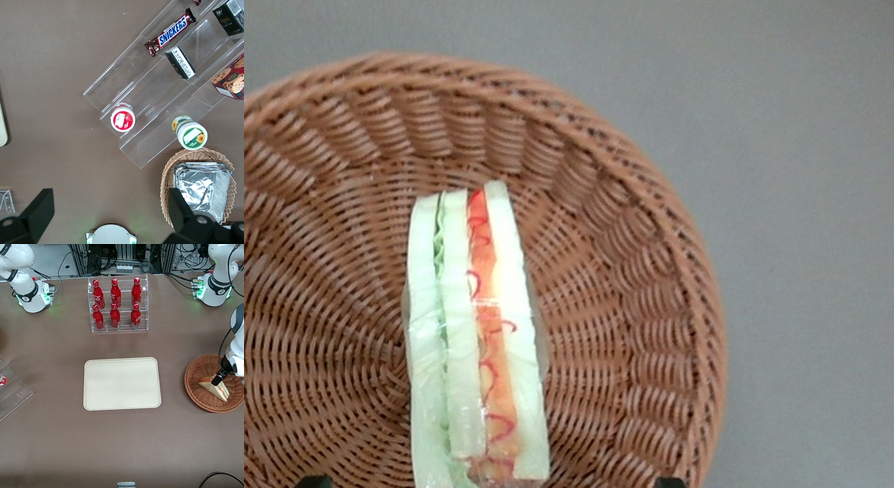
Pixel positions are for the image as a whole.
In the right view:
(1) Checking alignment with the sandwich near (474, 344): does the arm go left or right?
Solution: left
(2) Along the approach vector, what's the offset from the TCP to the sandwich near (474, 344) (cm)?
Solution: around 4.8 centimetres
